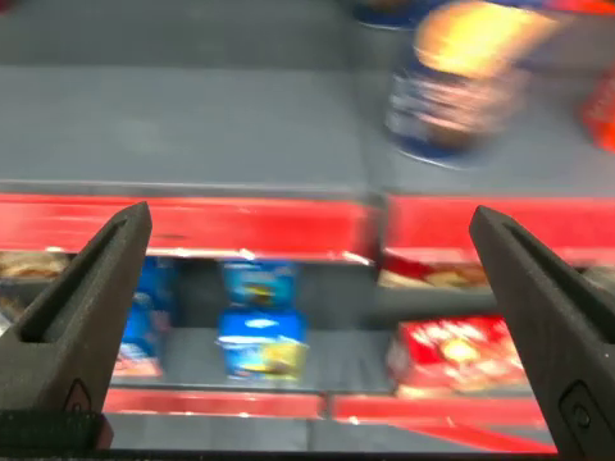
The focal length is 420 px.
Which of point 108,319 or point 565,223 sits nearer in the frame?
point 108,319

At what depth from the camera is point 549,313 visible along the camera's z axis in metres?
0.090

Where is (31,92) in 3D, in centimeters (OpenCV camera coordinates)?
(-22.3, -11.1, 32.3)

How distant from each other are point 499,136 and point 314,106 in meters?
0.145

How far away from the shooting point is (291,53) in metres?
0.386

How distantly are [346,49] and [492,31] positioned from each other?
17.9cm

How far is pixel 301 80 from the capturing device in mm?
360

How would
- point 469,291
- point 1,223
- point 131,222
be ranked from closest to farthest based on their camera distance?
point 131,222 < point 1,223 < point 469,291

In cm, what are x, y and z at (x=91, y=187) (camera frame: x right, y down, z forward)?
(-14.5, -2.9, 27.1)

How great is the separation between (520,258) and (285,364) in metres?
0.509

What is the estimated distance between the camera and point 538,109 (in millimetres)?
350

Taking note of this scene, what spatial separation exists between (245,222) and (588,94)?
310 millimetres

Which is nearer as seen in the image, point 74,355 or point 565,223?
point 74,355

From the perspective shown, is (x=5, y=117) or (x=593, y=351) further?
(x=5, y=117)

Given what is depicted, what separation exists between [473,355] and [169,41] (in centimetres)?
50.3

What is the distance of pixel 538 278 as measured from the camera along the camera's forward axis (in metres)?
0.095

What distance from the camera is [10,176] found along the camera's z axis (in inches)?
10.49

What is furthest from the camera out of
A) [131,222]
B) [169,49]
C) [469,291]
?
[469,291]

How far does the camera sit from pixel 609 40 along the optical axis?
41.8cm

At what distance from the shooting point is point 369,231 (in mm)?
307

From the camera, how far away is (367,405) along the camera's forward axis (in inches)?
24.28

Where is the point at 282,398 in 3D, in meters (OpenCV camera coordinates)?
(-0.038, 0.248, 0.615)

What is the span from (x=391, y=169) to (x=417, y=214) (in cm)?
3.7
